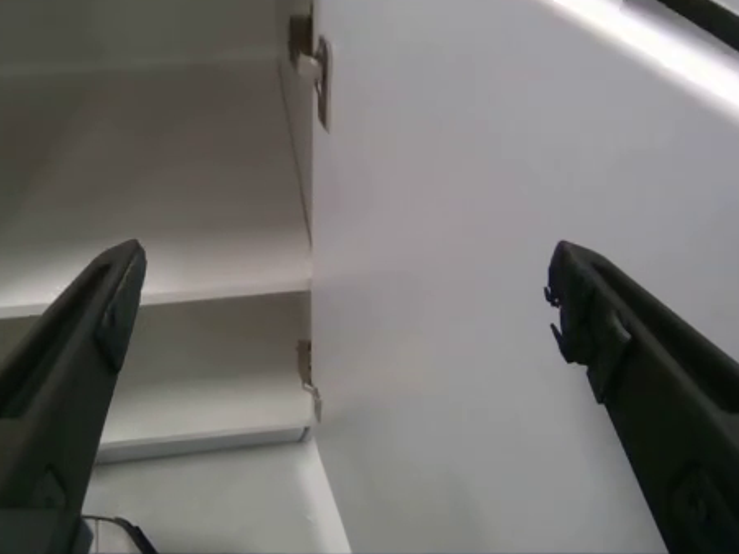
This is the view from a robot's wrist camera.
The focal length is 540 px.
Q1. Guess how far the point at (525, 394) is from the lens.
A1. The point at (525, 394) sits about 19.6 centimetres away.

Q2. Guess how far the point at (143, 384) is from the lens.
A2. The point at (143, 384) sits about 71.8 centimetres away.

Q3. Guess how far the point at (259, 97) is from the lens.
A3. The point at (259, 97) sits about 70.6 centimetres away.

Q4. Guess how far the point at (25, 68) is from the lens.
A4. The point at (25, 68) sits about 70.6 centimetres away.

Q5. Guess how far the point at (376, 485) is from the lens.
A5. The point at (376, 485) sits about 46.6 centimetres away.

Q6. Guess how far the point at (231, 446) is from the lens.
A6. The point at (231, 446) sits about 79.5 centimetres away.

